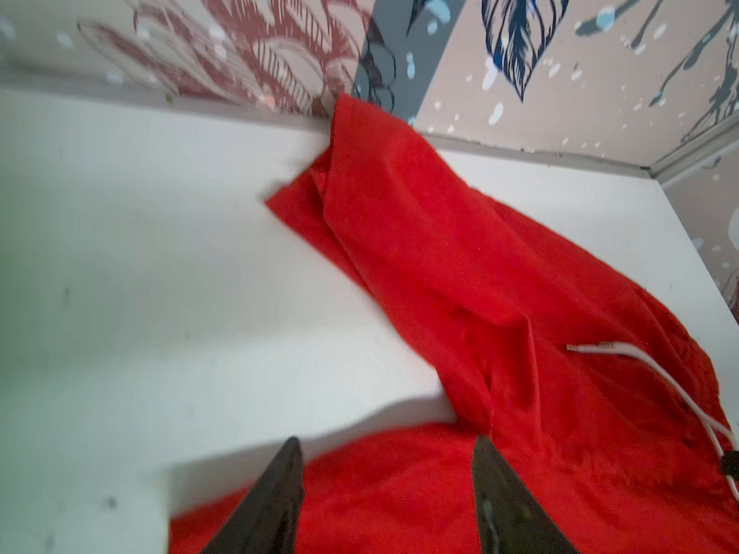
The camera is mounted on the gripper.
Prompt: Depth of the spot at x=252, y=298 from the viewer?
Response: 23.4 centimetres

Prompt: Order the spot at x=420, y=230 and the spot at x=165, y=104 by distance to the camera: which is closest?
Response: the spot at x=420, y=230

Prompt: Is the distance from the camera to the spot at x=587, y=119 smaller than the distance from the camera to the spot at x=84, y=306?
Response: nope

